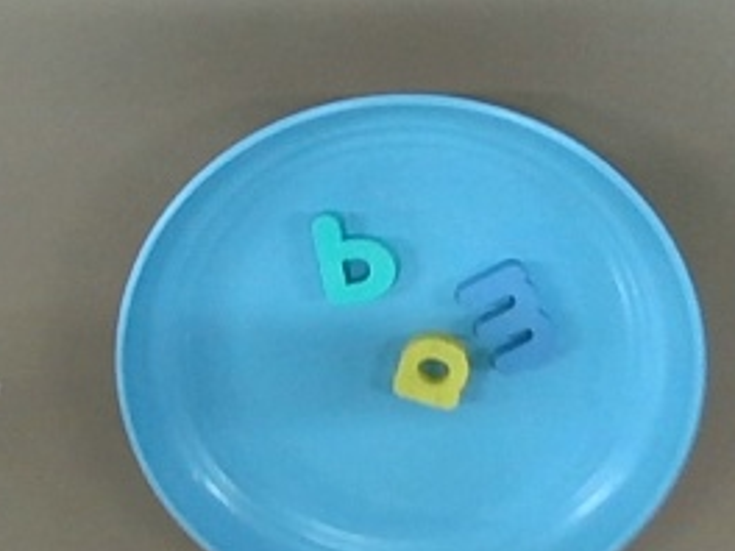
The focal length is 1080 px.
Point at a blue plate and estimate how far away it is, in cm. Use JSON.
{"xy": [371, 505], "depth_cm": 40.5}
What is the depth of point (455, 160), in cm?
34.8
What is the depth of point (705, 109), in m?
0.345
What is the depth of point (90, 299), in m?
0.384
